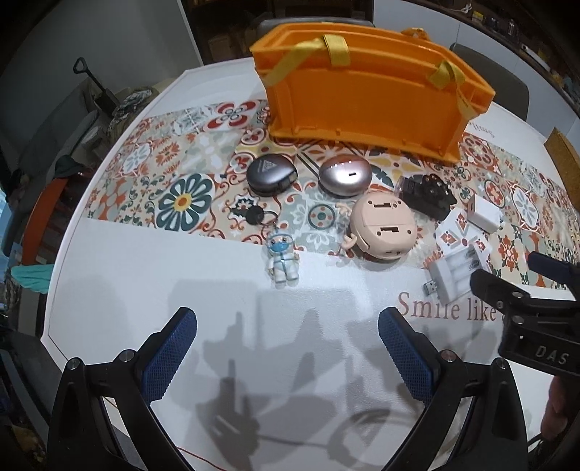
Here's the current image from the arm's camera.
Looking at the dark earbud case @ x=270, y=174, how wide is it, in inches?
2.2 in

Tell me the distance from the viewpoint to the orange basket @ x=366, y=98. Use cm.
20.7 cm

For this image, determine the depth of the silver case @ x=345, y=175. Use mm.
227 mm

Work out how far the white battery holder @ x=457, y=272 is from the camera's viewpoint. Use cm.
18.9 cm

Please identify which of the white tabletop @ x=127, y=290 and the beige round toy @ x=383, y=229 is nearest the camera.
the beige round toy

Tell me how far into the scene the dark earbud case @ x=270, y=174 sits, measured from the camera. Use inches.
9.4 in

